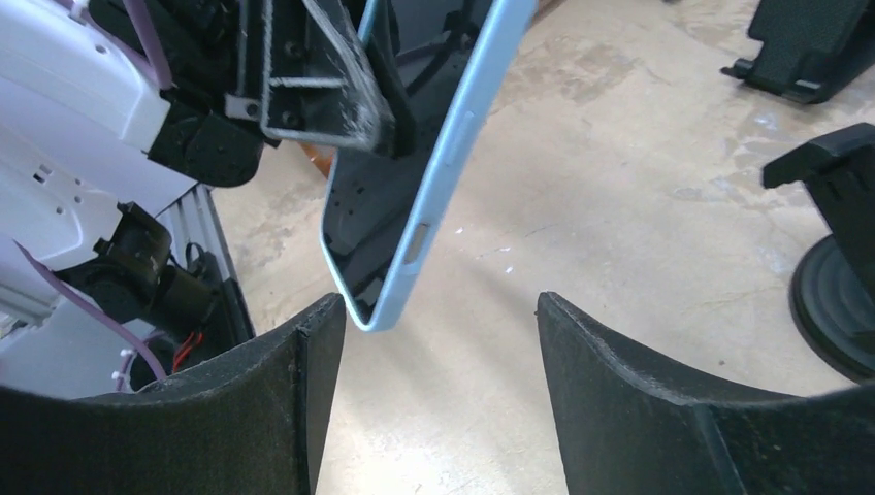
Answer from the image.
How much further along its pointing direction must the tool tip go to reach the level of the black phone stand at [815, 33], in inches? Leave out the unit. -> 9.4
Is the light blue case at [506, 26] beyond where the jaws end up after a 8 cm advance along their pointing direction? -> No.
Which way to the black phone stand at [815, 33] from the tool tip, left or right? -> right
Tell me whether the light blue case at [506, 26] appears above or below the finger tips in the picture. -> Above.
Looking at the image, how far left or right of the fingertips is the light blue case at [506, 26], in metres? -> right 0.017
